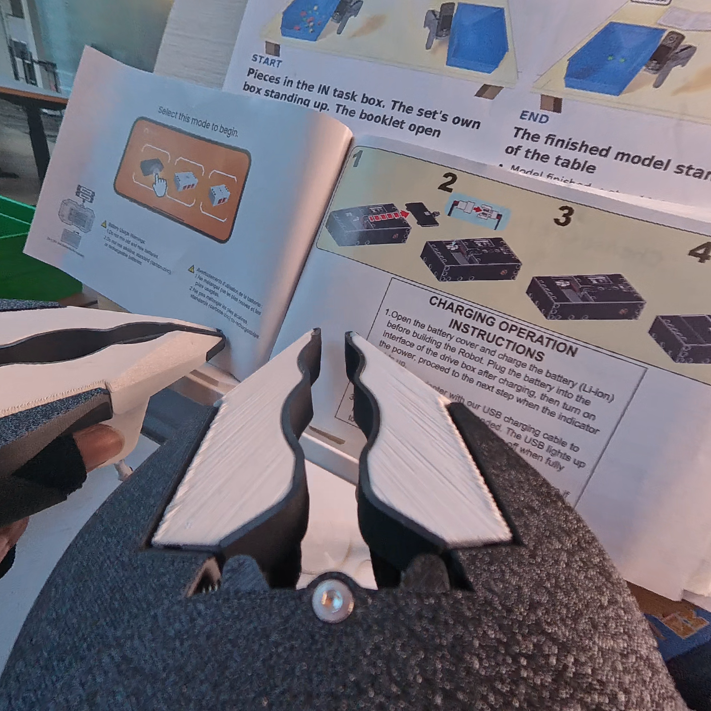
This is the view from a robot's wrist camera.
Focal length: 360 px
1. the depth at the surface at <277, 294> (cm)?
16.9 centimetres.
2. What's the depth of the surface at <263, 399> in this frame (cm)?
9.6 centimetres.
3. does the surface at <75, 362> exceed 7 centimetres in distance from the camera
Yes.
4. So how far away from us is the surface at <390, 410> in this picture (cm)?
9.4 centimetres.
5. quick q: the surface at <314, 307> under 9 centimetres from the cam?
No.
